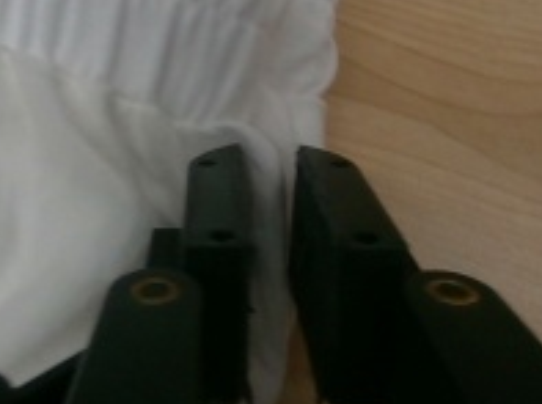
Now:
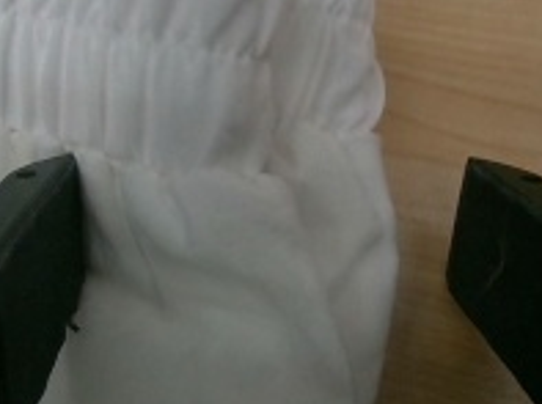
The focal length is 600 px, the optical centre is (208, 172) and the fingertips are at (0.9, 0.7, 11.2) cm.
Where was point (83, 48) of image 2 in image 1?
out of view
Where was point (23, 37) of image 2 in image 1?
out of view
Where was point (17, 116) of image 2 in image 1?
[13, 35]
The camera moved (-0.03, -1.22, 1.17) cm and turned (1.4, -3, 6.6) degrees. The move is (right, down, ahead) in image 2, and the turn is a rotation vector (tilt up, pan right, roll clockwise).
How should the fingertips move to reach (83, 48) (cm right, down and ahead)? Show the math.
In image 1: out of view, so can't triangulate
Depth by eye ≈ 10.6 cm
Right of the camera = (x - centre x) × depth / focal length = (83 - 208) × 10.6 / 600 = -2.2 cm
Down from the camera = (y - centre y) × depth / focal length = (48 - 172) × 10.6 / 600 = -2.2 cm
From the fingertips = (right, down, depth) - fingertips = (-2.2, -2.2, 10.6) - (0.9, 0.7, 11.2) = (-3.1, -2.9, -0.6) cm
Between the fingers? no
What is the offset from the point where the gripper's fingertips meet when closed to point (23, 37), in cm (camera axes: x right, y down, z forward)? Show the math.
In image 1: out of view, so can't triangulate
Depth by eye ≈ 11.3 cm
Right of the camera = (x - centre x) × depth / focal length = (23 - 208) × 11.3 / 600 = -3.5 cm
Down from the camera = (y - centre y) × depth / focal length = (37 - 172) × 11.3 / 600 = -2.5 cm
From the fingertips = (right, down, depth) - fingertips = (-3.5, -2.5, 11.3) - (0.9, 0.7, 11.2) = (-4.4, -3.2, 0.1) cm
Between the fingers? no
